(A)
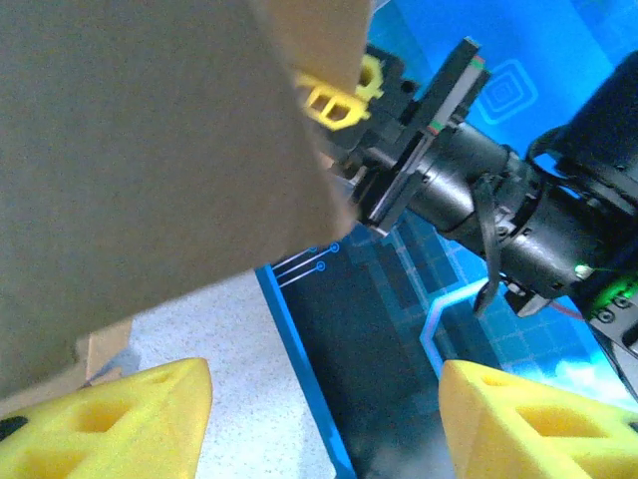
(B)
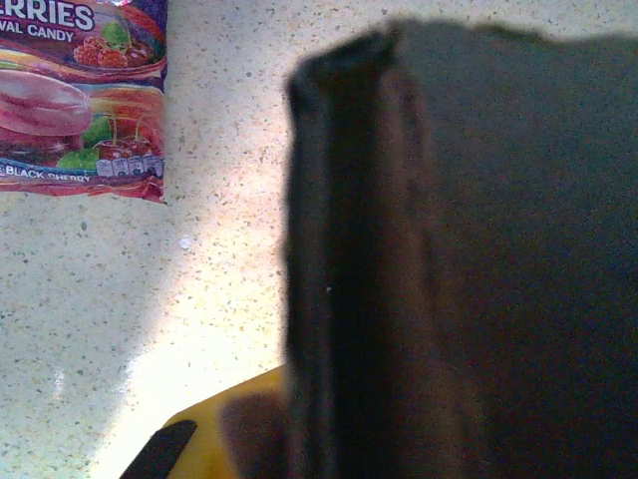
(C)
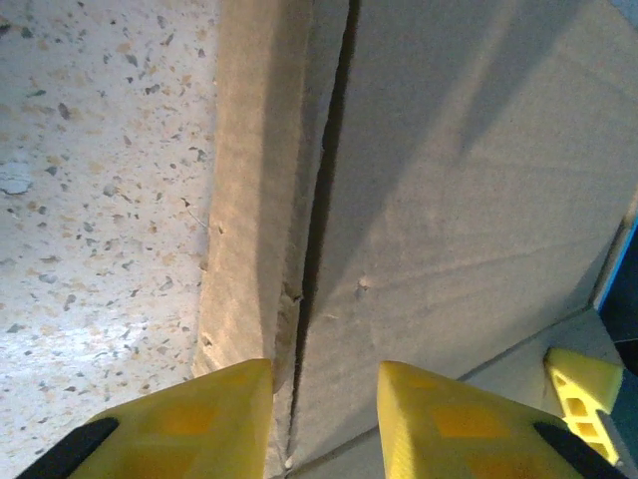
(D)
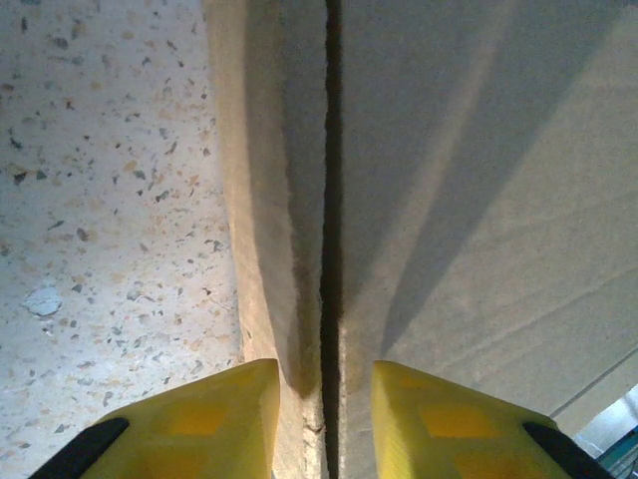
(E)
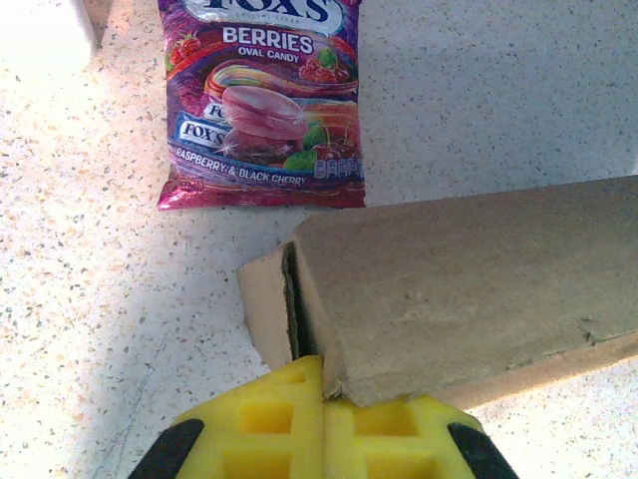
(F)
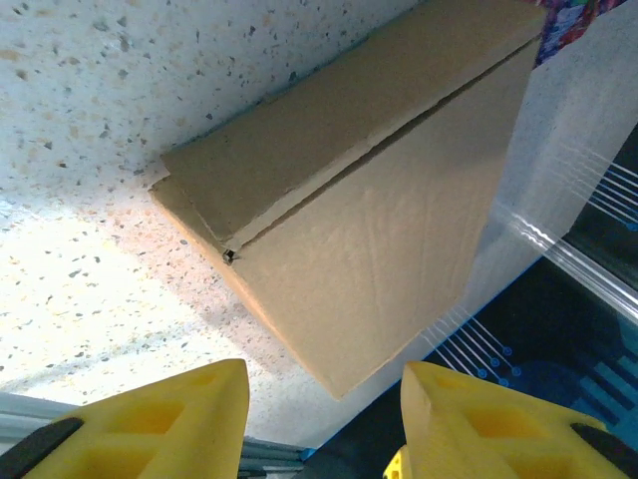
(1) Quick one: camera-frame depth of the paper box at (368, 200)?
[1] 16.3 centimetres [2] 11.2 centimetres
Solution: [1]
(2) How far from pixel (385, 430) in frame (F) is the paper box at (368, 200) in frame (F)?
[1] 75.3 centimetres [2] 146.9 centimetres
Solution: [1]
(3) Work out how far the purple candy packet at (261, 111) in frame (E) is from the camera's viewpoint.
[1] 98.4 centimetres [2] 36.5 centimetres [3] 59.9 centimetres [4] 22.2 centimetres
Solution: [4]
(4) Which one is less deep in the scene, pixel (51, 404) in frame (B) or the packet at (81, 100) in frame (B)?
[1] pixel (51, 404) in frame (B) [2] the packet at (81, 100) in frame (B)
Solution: [2]
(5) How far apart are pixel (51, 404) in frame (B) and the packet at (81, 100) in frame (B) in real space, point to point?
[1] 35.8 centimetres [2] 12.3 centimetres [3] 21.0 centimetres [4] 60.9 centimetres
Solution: [3]
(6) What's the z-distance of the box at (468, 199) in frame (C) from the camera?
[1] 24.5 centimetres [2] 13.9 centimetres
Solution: [2]
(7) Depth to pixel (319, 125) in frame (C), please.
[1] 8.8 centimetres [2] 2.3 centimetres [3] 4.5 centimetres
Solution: [1]
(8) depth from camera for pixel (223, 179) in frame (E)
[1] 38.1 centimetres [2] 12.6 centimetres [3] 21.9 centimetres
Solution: [3]
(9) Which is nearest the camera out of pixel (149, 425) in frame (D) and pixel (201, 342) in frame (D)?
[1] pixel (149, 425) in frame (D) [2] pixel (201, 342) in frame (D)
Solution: [1]
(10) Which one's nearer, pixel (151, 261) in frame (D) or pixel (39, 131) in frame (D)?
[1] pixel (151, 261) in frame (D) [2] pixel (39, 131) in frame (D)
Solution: [2]
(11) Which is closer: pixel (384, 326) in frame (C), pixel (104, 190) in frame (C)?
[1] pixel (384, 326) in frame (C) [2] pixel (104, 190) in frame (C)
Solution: [2]
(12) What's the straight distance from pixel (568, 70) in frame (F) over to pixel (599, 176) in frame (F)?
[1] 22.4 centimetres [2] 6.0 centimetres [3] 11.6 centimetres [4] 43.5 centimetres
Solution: [4]
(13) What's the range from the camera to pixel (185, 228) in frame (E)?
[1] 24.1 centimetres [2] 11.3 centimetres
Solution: [1]
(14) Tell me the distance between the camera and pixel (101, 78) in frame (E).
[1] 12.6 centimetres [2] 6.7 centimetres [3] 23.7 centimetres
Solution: [3]
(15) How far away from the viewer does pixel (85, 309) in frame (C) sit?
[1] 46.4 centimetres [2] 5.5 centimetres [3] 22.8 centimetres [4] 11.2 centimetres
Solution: [4]
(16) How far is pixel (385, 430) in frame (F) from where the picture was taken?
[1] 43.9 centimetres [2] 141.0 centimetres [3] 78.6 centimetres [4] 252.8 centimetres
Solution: [3]
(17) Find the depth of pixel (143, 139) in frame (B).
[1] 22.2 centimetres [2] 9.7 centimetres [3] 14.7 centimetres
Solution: [1]
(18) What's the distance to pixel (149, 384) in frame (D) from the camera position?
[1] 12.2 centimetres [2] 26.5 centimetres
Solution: [1]
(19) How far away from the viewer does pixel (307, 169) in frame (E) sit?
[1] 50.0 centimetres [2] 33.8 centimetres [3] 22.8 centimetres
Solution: [3]
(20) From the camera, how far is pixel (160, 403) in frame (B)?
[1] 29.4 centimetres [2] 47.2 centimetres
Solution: [1]
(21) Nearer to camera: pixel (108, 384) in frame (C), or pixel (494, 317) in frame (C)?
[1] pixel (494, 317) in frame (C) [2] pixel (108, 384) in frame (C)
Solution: [2]
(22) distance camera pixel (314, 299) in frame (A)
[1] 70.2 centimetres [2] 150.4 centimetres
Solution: [1]
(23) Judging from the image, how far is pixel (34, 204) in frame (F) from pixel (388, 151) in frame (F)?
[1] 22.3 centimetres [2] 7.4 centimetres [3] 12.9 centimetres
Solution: [3]
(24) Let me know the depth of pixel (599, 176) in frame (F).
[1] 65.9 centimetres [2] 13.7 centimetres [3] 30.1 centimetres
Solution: [1]
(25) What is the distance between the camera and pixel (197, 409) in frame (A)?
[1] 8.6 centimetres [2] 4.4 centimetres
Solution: [1]
